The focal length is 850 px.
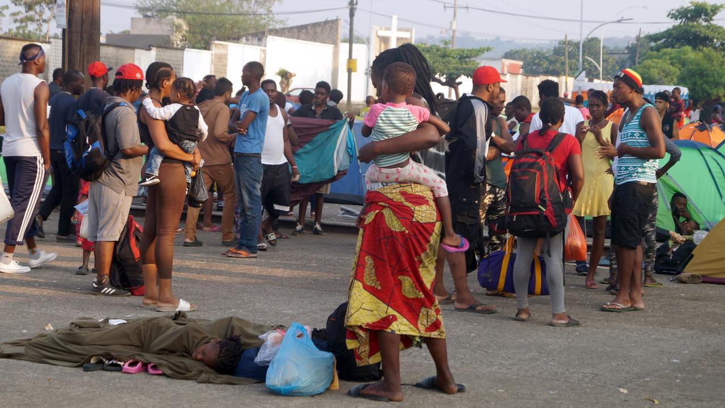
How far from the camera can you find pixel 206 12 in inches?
3113

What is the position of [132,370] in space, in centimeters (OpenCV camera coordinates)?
(-131, 95, 484)

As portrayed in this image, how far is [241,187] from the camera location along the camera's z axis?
30.1 feet

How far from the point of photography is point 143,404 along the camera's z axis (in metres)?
4.28

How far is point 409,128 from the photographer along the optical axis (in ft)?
15.5

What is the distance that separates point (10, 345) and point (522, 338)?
3.42 metres

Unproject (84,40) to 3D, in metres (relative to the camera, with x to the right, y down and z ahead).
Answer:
(-3.73, -2.19, 11.39)

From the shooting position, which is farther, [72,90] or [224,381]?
[72,90]

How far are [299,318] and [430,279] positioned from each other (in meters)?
2.08

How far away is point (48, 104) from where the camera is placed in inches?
449

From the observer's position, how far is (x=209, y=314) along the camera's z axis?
258 inches

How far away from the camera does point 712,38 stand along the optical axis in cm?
4288

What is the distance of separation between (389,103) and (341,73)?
60.7m

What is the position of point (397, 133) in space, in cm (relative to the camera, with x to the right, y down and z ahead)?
(20, -39, 472)

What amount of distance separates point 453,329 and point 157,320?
86.1 inches

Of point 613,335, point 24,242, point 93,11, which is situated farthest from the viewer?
point 93,11

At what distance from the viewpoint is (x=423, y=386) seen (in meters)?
4.75

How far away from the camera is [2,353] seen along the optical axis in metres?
5.09

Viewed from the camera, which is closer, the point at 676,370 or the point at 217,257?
the point at 676,370

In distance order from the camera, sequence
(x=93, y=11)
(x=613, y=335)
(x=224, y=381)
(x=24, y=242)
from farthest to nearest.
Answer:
(x=93, y=11) → (x=24, y=242) → (x=613, y=335) → (x=224, y=381)

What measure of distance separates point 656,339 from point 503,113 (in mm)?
14099

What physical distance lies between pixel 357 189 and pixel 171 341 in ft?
25.5
